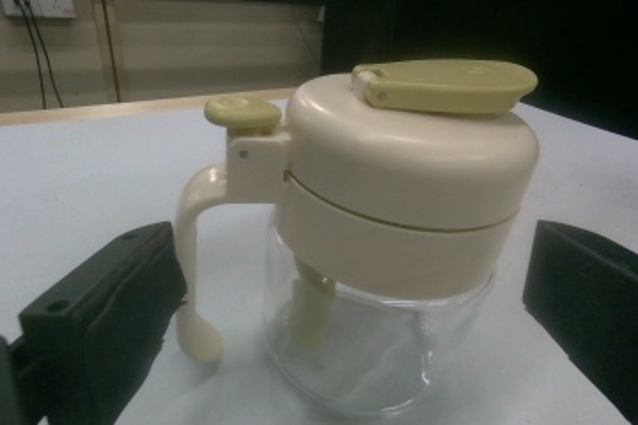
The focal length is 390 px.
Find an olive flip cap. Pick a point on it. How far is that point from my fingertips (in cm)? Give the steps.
Where the fingertips would meet: pixel (346, 238), depth ≈ 11.4 cm
Olive flip cap: pixel (443, 85), depth ≈ 10.5 cm
Forward = object depth - fingertip depth = 10.5 - 11.4 = -0.9 cm
Right of the fingertips ≈ 2.6 cm
Down from the fingertips ≈ -4.2 cm
Distance = √(forward² + right² + down²) = √((-0.9)² + 2.6² + (-4.2)²) = 5.0 cm
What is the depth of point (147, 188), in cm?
27.5
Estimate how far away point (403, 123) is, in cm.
10.2
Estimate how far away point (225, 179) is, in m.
0.116
